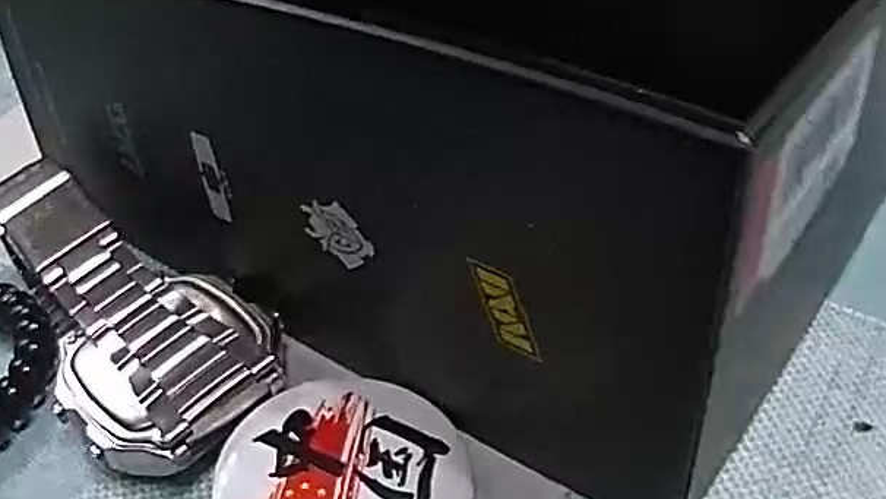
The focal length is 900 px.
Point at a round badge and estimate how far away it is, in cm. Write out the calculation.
Position in the image: (345, 479)
Edge pixels: (212, 493), (471, 493)
Span in the image = 471 - 212 = 259 px
Real span: about 4.2 cm
Depth = focal length * real span / span in the image = 900 * 4.2 / 259 = 14.6 cm
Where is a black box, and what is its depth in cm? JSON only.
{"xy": [540, 116], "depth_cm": 10.0}
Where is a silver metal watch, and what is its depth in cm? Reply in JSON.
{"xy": [158, 360], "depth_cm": 14.4}
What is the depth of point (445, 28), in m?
0.245
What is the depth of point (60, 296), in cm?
15.2
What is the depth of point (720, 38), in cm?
20.3
